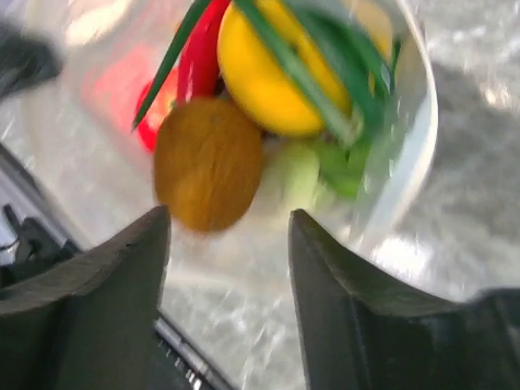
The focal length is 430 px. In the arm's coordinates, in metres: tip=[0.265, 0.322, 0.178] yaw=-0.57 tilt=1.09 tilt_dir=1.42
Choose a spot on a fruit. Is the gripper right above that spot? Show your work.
Fruit: pixel (259, 85)
Spot straight below the gripper: (392, 208)
Offset right in the image ≈ -0.012 m
Offset up in the image ≈ 0.056 m
Image right, in the arm's axes = (cos(yaw), sin(yaw)) = (cos(-0.57), sin(-0.57)) = (0.842, -0.540)
Image up, in the arm's axes = (-sin(yaw), cos(yaw)) = (0.540, 0.842)
Move = offset right · image right + offset up · image up = -0.012 · (0.842, -0.540) + 0.056 · (0.540, 0.842) = (0.020, 0.054) m
New position = tip + move = (0.265, 0.322) + (0.020, 0.054) = (0.285, 0.376) m
Distance to move = √(0.020² + 0.054²) = 0.058 m
Lined up (within 0.02 m)? 0.058 ≥ 0.02, so no
